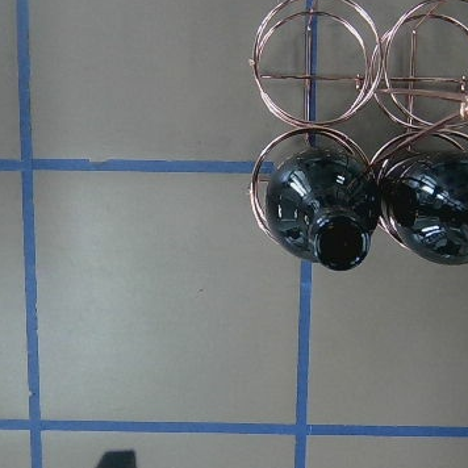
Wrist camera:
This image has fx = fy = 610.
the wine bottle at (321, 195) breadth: 6.9 cm
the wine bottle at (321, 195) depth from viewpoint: 35.0 cm
